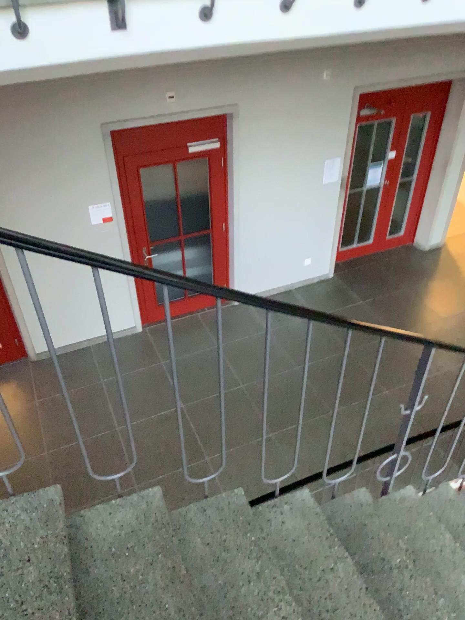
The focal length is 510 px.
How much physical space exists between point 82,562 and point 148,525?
212 millimetres

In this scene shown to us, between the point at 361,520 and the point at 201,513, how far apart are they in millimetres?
733

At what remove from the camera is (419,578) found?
76.6 inches

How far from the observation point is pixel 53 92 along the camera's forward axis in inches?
171

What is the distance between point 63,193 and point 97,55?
349 cm

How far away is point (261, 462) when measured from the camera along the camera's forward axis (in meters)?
2.19

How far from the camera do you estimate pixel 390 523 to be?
86.1 inches

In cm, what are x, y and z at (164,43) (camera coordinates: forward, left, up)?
(162, 21, 82)

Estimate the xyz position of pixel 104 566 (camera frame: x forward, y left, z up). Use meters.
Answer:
(1.47, 0.37, -0.76)

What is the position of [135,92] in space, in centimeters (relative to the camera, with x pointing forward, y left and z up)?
(466, 87, 193)

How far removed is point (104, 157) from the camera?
485 cm

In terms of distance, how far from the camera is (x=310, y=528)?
1.95m

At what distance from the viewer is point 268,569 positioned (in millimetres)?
1667

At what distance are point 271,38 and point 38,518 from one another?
5.42ft

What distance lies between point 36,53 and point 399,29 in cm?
128

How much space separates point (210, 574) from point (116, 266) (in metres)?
1.08

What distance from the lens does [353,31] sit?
1.80m

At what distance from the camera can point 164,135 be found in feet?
16.1
